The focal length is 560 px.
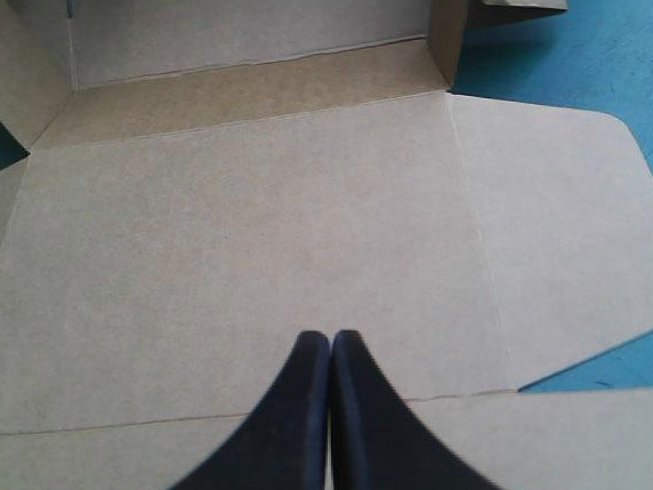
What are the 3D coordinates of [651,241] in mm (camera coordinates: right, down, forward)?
(170, -2, 300)

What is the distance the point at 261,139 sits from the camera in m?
0.367

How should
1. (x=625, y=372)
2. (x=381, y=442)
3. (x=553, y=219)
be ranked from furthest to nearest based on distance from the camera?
(x=553, y=219), (x=625, y=372), (x=381, y=442)

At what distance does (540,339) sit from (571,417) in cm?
3.7

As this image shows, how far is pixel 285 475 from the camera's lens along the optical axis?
70mm

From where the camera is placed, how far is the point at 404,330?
27.8 cm

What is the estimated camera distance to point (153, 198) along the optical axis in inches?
13.64

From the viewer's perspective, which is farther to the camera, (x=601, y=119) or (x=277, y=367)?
(x=601, y=119)

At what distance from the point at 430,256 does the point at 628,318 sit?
0.318ft

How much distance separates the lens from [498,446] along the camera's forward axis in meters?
0.244

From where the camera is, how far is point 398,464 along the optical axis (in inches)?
2.88

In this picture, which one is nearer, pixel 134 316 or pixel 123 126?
pixel 134 316

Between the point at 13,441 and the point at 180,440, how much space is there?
0.080 metres

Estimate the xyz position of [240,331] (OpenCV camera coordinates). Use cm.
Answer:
(-4.4, 4.4, 28.7)

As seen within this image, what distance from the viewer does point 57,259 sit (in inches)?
12.84

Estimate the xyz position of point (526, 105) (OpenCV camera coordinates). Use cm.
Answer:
(13.1, -9.1, 37.0)

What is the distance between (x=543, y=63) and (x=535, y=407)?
25.2 centimetres

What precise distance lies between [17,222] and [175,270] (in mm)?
114

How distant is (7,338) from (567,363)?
28.1 centimetres

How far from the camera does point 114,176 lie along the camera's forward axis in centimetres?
36.1

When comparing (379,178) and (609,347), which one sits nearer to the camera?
(609,347)

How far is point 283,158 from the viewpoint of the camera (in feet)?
1.169

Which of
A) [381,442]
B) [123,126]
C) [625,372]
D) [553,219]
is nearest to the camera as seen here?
[381,442]
